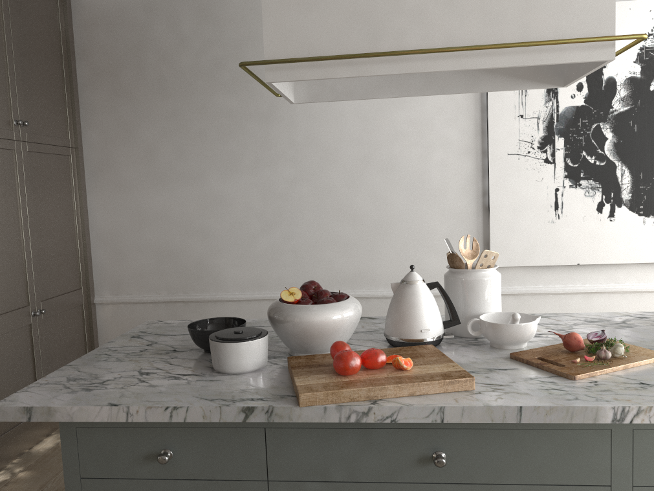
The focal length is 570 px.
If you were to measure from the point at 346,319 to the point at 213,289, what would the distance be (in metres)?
1.86

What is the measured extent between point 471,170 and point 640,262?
0.99 meters

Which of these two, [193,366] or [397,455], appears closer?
[397,455]

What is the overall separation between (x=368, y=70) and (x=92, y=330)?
2521 millimetres

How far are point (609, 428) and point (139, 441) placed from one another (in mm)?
1090

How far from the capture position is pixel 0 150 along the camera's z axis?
2625 mm

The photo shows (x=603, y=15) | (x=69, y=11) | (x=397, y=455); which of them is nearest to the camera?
(x=397, y=455)

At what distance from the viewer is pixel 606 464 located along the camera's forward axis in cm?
128

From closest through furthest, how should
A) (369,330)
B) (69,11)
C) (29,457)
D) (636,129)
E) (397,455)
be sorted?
1. (397,455)
2. (369,330)
3. (29,457)
4. (636,129)
5. (69,11)

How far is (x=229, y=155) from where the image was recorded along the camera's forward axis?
126 inches

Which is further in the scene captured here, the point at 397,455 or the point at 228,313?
the point at 228,313

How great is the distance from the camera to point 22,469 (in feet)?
8.46

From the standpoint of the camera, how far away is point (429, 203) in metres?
3.10

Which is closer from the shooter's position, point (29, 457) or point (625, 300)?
point (29, 457)

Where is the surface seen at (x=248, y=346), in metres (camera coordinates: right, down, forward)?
(-0.20, 0.26, 1.48)

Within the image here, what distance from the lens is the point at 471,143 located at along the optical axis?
9.98 feet

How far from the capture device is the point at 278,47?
1536 mm

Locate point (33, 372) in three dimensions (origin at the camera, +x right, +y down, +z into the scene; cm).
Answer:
(-144, 62, 282)

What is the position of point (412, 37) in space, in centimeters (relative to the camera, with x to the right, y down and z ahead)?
(22, -54, 150)

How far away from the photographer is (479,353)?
1579 millimetres

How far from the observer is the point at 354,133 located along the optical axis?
3104 mm

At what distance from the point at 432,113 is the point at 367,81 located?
48.6 inches

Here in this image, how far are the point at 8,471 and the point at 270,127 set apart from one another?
2.08m
